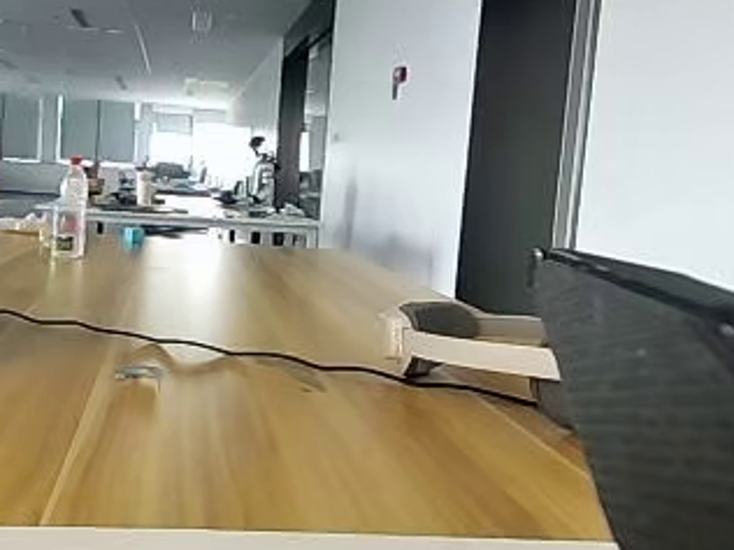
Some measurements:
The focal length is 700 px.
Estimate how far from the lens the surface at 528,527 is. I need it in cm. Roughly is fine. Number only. 45
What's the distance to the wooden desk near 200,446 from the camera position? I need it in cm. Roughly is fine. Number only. 50
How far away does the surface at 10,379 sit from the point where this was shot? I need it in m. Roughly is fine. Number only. 0.59
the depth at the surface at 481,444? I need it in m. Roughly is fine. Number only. 0.58
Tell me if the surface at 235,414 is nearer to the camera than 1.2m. yep
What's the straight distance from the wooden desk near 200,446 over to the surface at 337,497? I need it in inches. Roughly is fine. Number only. 4
